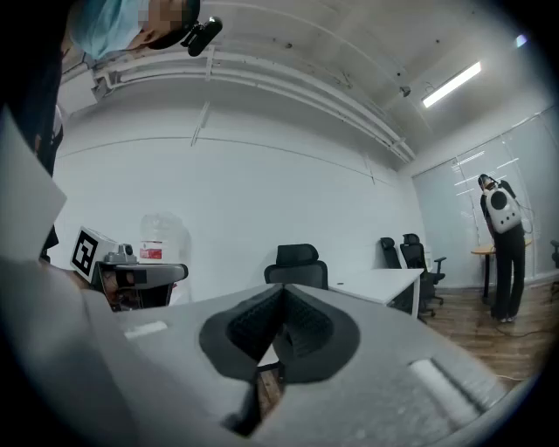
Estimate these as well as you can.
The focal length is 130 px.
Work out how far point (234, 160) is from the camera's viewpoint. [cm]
111.8 cm.
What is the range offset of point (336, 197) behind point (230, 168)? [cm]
39.7 cm.
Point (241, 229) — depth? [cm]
101.3 cm.
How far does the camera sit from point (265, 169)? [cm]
121.6 cm.
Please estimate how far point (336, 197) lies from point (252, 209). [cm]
99.4 cm.
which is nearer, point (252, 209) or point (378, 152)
Point (252, 209).
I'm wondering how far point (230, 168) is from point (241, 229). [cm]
54.8 cm.
